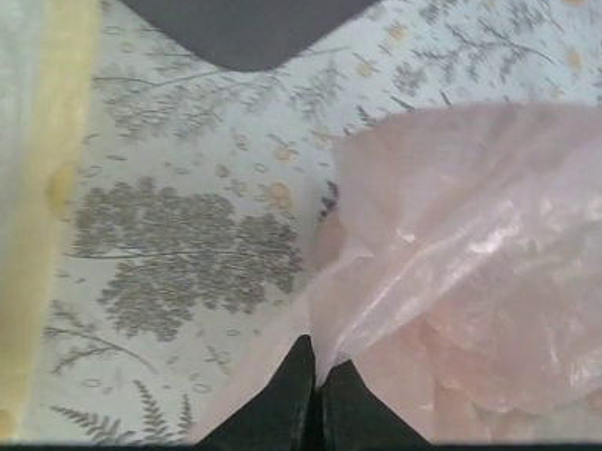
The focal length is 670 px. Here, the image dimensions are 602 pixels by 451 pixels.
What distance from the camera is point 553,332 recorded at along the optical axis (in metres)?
0.199

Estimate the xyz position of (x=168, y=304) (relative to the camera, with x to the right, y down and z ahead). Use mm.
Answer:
(-73, 44, 372)

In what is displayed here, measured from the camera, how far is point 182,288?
376 mm

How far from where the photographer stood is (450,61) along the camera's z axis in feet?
1.597

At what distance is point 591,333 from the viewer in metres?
0.201

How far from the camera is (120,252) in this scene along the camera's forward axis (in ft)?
1.197

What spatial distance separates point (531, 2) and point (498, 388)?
422mm

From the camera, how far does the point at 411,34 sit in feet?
1.558

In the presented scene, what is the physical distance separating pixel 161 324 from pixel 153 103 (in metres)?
0.124

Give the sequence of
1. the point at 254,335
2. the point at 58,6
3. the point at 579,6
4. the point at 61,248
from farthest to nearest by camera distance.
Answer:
the point at 579,6, the point at 254,335, the point at 61,248, the point at 58,6

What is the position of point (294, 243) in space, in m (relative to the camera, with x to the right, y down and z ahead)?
(-0.003, 0.011, 0.411)

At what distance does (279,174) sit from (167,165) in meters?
0.069

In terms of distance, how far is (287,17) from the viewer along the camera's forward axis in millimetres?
342

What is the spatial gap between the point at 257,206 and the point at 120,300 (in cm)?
9.7

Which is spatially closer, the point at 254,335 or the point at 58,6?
the point at 58,6

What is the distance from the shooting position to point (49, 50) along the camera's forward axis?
33.1 cm

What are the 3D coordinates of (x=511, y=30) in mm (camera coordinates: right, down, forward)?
(163, -151, 518)

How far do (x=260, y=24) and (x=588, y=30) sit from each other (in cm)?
33.9

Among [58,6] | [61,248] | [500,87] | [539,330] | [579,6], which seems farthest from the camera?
[579,6]

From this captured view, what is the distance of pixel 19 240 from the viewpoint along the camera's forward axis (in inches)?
13.17

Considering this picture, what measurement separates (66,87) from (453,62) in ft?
0.906

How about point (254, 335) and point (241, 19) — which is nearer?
point (241, 19)

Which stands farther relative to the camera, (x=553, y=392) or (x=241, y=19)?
(x=241, y=19)
